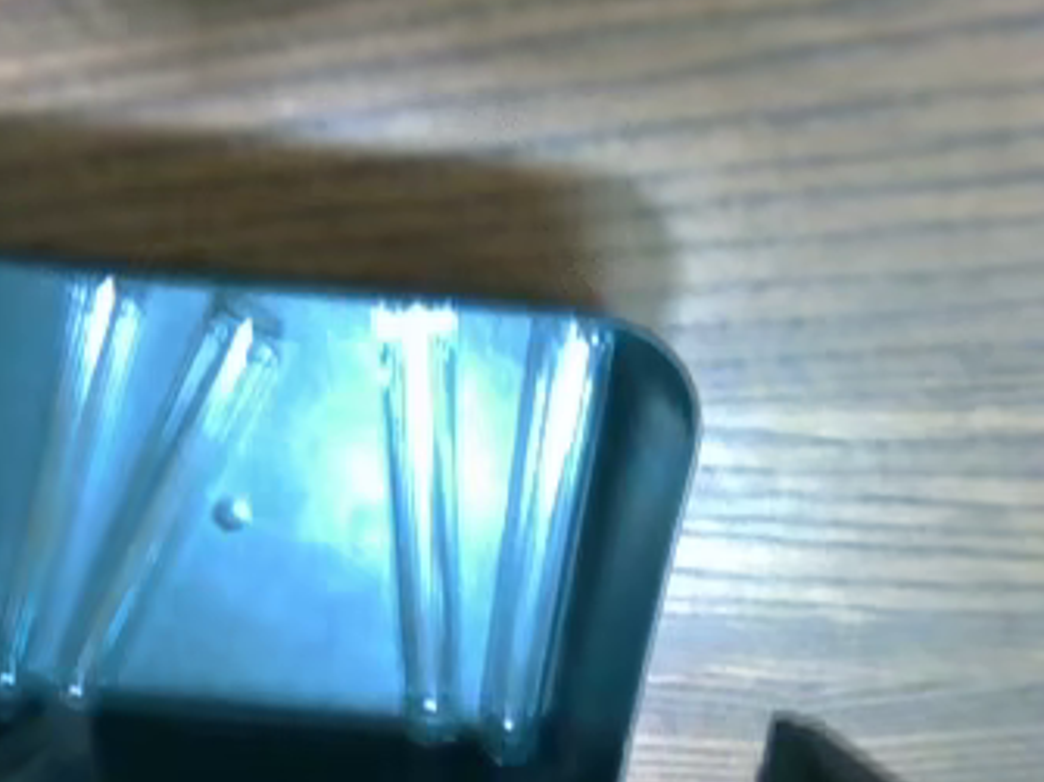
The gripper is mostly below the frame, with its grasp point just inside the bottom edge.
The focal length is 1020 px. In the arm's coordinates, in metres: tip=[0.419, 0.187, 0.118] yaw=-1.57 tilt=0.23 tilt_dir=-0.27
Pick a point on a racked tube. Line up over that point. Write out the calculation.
Racked tube: pixel (568, 347)
Where the gripper would land: (434, 372)
Offset right in the image ≈ 0.029 m
Offset up in the image ≈ 0.005 m
Image right, in the arm's axes = (cos(yaw), sin(yaw)) = (cos(-1.57), sin(-1.57)) = (0.001, -1.000)
Image up, in the arm's axes = (-sin(yaw), cos(yaw)) = (1.000, 0.001)
Move = offset right · image right + offset up · image up = 0.029 · (0.001, -1.000) + 0.005 · (1.000, 0.001) = (0.005, -0.029) m
Target = tip + move = (0.419, 0.187) + (0.005, -0.029) = (0.424, 0.158) m
Distance to move = √(0.005² + (-0.029)²) = 0.029 m
Lined up before the move (within 0.02 m)? 0.029 ≥ 0.02, so no
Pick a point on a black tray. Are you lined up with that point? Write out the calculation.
Black tray: pixel (272, 764)
Where the gripper would land: (434, 372)
Offset right in the image ≈ -0.041 m
Offset up in the image ≈ -0.094 m
Image right, in the arm's axes = (cos(yaw), sin(yaw)) = (cos(-1.57), sin(-1.57)) = (0.001, -1.000)
Image up, in the arm's axes = (-sin(yaw), cos(yaw)) = (1.000, 0.001)
Move = offset right · image right + offset up · image up = -0.041 · (0.001, -1.000) + (-0.094) · (1.000, 0.001) = (-0.094, 0.041) m
Target = tip + move = (0.419, 0.187) + (-0.094, 0.041) = (0.325, 0.228) m
Distance to move = √((-0.094)² + 0.041²) = 0.103 m
Lined up (within 0.02 m)? 0.103 ≥ 0.02, so no
